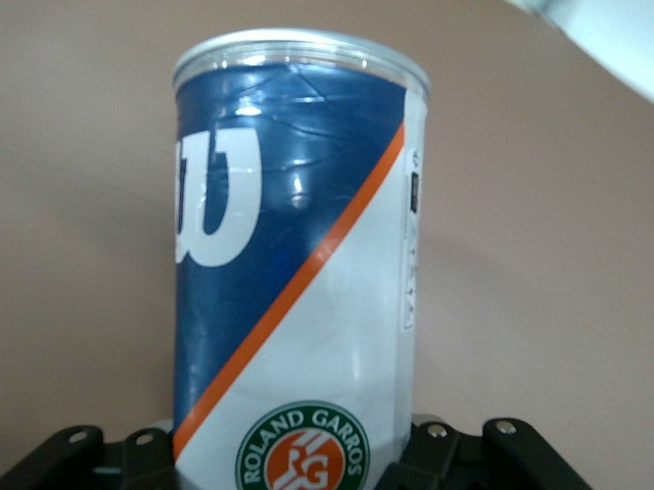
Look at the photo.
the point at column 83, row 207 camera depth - 22 centimeters
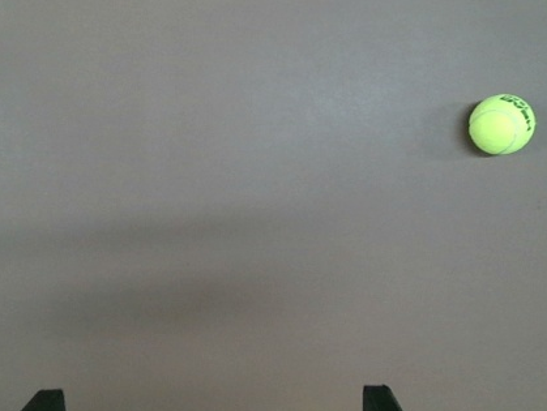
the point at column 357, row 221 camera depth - 62 centimeters
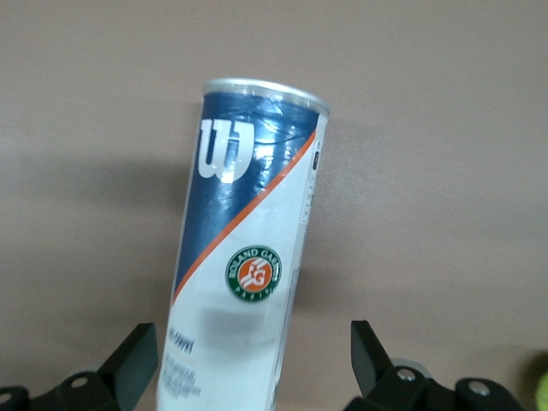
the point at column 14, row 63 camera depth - 23 centimeters
